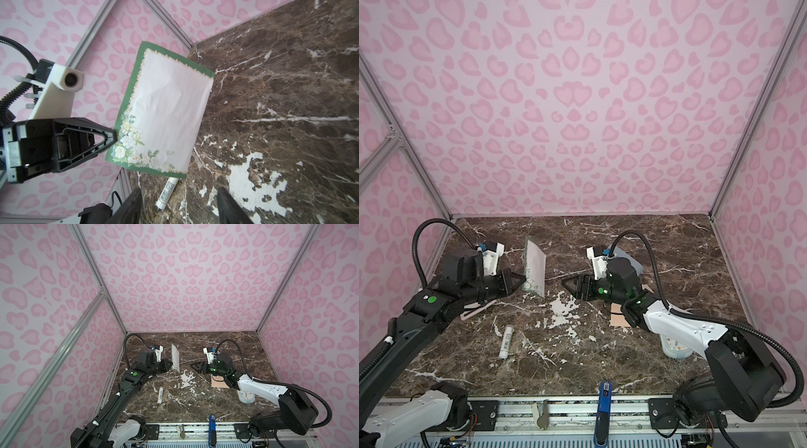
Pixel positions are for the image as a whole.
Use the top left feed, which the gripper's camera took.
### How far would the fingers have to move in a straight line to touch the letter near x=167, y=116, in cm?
10.5

